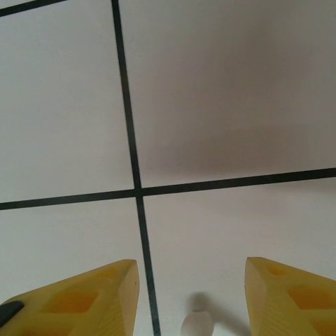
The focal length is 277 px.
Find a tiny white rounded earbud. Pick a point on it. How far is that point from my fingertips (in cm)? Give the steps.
Where the fingertips would meet: at (191, 272), depth ≈ 9.3 cm
Tiny white rounded earbud: at (197, 324), depth ≈ 12.7 cm
Ahead = object depth − fingertip depth = 12.7 − 9.3 = 3.4 cm
Right of the fingertips ≈ 0.3 cm
Down from the fingertips ≈ 3.7 cm
Distance = √(ahead² + right² + down²) = √(3.4² + 0.3² + 3.7²) = 5.0 cm
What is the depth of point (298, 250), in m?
0.122
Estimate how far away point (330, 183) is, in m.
0.119
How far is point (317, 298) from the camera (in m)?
0.070
